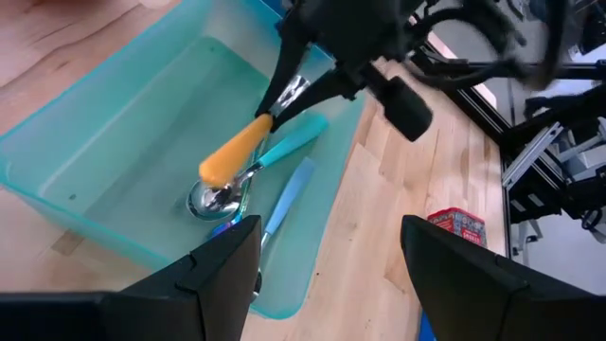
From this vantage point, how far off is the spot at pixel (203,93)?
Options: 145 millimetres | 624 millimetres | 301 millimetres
301 millimetres
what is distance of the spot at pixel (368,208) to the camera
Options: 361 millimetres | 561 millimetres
361 millimetres
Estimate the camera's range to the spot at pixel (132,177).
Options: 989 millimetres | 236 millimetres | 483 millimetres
236 millimetres
